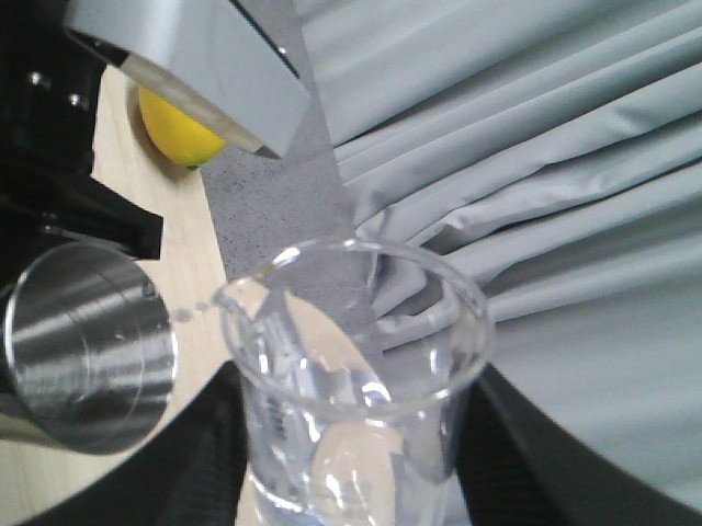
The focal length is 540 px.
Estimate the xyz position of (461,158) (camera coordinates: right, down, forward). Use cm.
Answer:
(13.5, -11.7, 68.0)

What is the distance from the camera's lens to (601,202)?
1.952 ft

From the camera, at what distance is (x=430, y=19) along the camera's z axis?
2.327ft

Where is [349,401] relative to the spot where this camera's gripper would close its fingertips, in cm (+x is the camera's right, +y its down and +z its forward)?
(-0.2, 0.8, 2.4)

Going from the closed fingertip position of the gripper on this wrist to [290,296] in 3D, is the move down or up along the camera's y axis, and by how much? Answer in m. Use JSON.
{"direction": "up", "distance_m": 0.021}

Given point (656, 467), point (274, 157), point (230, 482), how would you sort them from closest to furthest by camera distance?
point (230, 482)
point (274, 157)
point (656, 467)

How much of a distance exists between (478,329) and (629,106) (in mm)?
502

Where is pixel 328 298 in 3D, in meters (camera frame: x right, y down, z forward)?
(-0.007, 0.012, 0.141)

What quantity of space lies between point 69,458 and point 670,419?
1.861ft

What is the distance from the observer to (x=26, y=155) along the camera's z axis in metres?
0.134

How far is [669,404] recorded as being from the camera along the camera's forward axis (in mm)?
572

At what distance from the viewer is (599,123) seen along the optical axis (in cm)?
59.4

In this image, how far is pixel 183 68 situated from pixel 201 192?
0.313 metres

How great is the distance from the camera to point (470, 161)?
68.2 centimetres

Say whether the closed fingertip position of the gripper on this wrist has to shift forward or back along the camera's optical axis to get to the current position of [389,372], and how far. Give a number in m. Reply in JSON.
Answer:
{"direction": "forward", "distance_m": 0.030}

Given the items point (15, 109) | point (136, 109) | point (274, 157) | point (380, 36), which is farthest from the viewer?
point (380, 36)

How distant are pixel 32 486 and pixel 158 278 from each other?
14.1 centimetres

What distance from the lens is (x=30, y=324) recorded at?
116mm

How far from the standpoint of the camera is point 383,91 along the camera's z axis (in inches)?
28.62

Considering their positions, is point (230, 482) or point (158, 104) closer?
point (230, 482)

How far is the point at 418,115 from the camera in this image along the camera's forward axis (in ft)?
2.373

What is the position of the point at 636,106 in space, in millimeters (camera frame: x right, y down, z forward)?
(302, -155, 581)

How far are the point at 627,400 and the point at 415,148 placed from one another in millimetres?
385

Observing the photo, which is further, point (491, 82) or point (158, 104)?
point (491, 82)

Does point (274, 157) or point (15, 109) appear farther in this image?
point (274, 157)

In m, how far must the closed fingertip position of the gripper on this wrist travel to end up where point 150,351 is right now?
0.058

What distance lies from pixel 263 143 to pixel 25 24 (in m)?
0.062
